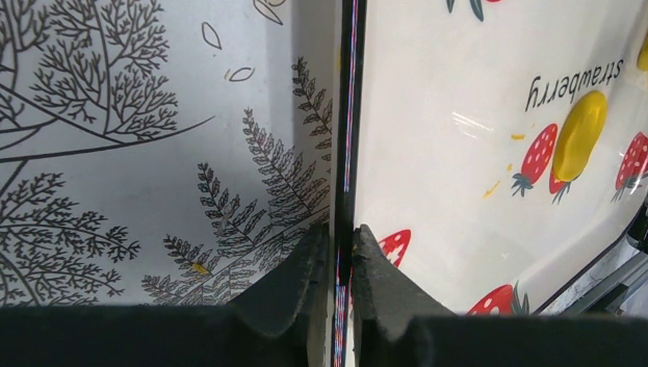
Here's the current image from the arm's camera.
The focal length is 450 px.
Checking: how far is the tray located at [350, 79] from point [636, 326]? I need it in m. Around 0.103 meters
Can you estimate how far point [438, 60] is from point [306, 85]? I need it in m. Around 0.052 meters
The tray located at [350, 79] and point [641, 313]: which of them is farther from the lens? Point [641, 313]
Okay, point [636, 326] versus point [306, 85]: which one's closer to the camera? Point [636, 326]
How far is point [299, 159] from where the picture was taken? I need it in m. Around 0.134 meters
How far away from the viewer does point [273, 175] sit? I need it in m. Around 0.130 meters
